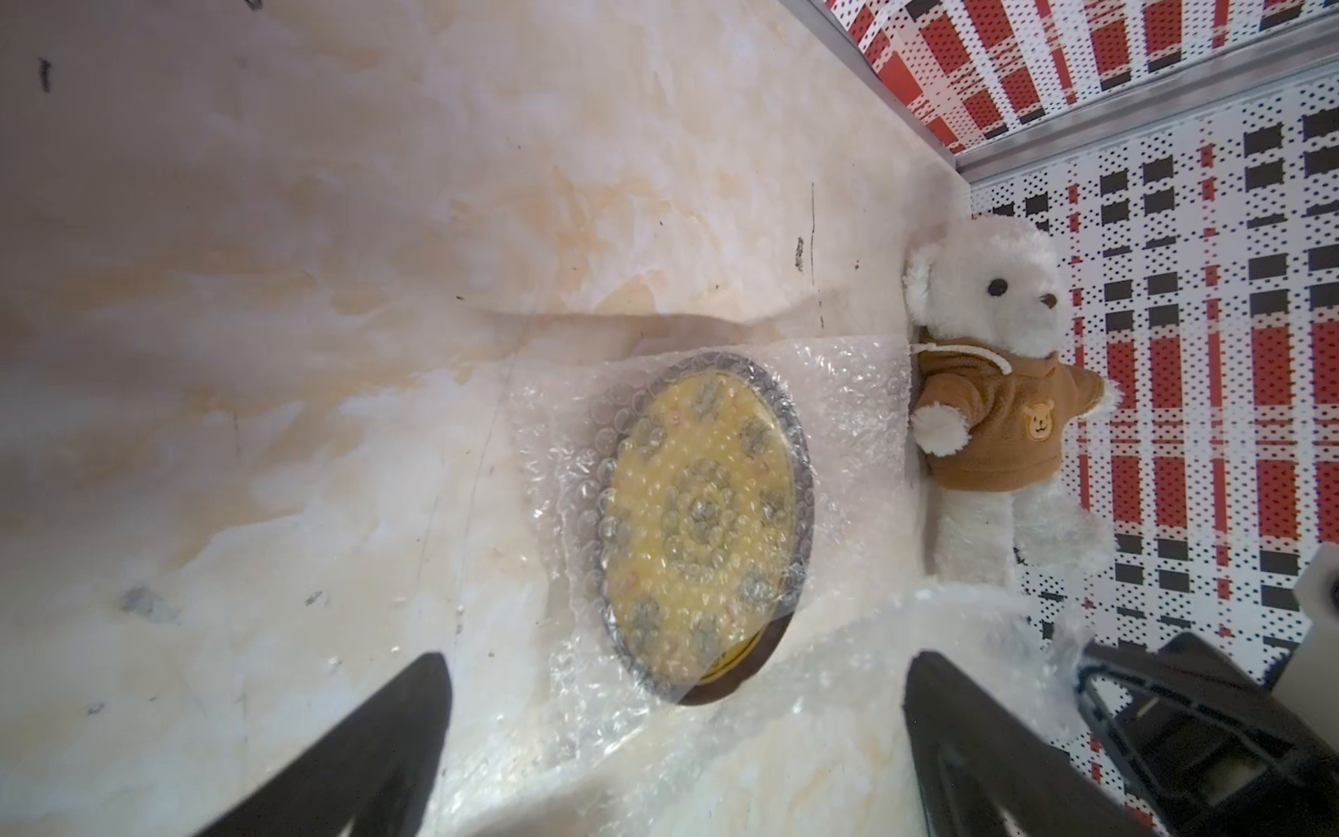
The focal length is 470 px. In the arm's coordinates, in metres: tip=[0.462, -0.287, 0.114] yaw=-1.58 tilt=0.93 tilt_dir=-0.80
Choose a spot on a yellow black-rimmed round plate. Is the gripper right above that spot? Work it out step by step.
Yellow black-rimmed round plate: at (704, 530)
Spot straight below the gripper: (487, 595)
Error right in the picture ≈ 0.109 m
Error up in the picture ≈ 0.014 m
Picture right, in the arm's axes = (cos(yaw), sin(yaw)) = (cos(-1.58), sin(-1.58)) = (-0.009, -1.000)
Picture up, in the arm's axes = (-sin(yaw), cos(yaw)) = (1.000, -0.009)
Move = error right × picture right + error up × picture up = 0.109 × (-0.009, -1.000) + 0.014 × (1.000, -0.009) = (0.013, -0.109) m
Goal = tip + move = (0.462, -0.287) + (0.013, -0.109) = (0.475, -0.396) m
Distance to move = √(0.013² + (-0.109)²) = 0.110 m
Lined up (within 0.02 m)? 0.110 ≥ 0.02, so no
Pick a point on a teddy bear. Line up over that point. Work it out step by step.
Teddy bear: at (987, 294)
Spot straight below the gripper: (487, 595)
Error right in the picture ≈ 0.368 m
Error up in the picture ≈ 0.177 m
Picture right, in the arm's axes = (cos(yaw), sin(yaw)) = (cos(-1.58), sin(-1.58)) = (-0.009, -1.000)
Picture up, in the arm's axes = (-sin(yaw), cos(yaw)) = (1.000, -0.009)
Move = error right × picture right + error up × picture up = 0.368 × (-0.009, -1.000) + 0.177 × (1.000, -0.009) = (0.174, -0.370) m
Goal = tip + move = (0.462, -0.287) + (0.174, -0.370) = (0.636, -0.657) m
Distance to move = √(0.174² + (-0.370)²) = 0.409 m
Already lined up (within 0.02 m)? 0.409 ≥ 0.02, so no
